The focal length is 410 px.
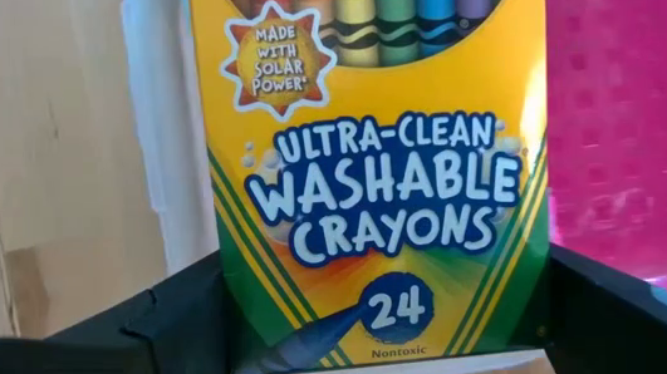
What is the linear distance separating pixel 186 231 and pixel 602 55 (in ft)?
0.654

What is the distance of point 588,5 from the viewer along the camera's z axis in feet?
0.590

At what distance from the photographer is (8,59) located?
17.9cm

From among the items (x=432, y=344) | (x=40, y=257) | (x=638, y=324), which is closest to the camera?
(x=638, y=324)

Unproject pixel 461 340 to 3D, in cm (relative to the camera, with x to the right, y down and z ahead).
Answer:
(2.7, 3.2, 8.5)

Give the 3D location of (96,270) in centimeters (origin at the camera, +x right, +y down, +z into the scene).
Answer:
(-10.0, 3.5, 17.7)

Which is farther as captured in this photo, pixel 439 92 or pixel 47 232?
pixel 47 232

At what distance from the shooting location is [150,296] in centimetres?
7.3

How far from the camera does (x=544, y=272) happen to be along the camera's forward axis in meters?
0.085

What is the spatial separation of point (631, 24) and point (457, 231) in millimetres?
171

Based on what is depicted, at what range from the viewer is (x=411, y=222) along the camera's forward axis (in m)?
0.081

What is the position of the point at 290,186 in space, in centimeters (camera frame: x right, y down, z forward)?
(-0.8, 0.0, 8.1)

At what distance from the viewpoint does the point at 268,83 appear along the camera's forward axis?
0.080m

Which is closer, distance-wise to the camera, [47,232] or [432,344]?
[432,344]

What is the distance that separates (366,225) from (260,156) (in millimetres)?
25

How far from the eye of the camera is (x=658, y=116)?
18.0 centimetres

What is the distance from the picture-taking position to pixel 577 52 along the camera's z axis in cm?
17.9

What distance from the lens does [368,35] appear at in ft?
0.261

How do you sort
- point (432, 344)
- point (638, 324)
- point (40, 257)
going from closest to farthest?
point (638, 324) → point (432, 344) → point (40, 257)

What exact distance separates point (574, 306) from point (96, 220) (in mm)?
179

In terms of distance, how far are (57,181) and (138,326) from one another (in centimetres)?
14.7

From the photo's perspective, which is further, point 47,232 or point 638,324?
point 47,232
